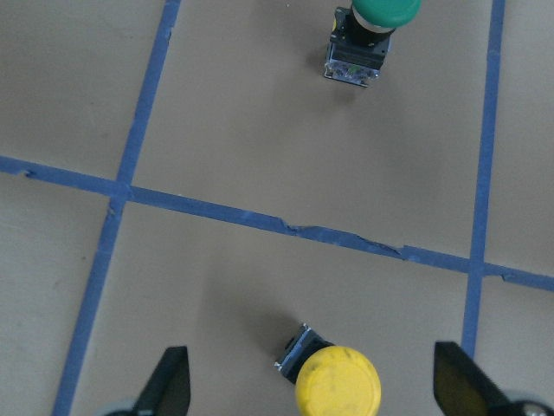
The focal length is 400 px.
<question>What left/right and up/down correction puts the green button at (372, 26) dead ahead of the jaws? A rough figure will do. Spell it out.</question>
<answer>four centimetres to the right, then fifteen centimetres up</answer>
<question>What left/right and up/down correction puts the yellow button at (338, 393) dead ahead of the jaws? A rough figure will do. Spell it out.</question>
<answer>one centimetre to the right, then three centimetres down</answer>
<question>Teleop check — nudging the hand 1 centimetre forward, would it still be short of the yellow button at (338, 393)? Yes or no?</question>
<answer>yes</answer>
